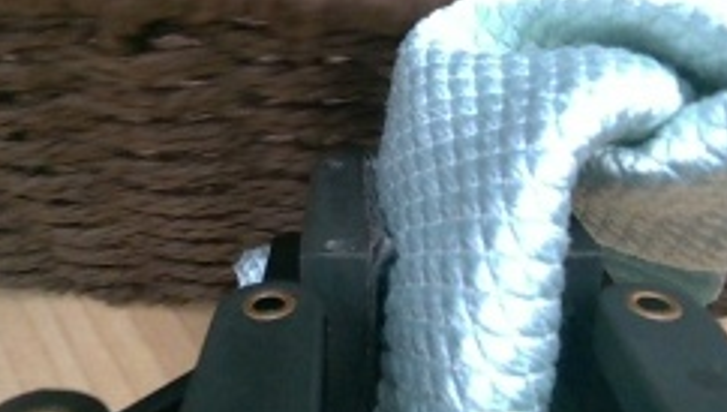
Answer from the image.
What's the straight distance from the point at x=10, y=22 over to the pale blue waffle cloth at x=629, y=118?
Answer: About 3.7 inches, straight-line.
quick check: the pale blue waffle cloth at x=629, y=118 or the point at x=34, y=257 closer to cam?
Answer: The nearer one is the pale blue waffle cloth at x=629, y=118.
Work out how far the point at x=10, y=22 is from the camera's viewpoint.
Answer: Its depth is about 4.0 inches.
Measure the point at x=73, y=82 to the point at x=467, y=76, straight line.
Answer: Best guess: 2.9 inches.
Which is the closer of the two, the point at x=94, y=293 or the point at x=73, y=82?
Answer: Should be the point at x=73, y=82.
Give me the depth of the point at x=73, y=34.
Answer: Somewhere near 4.1 inches.
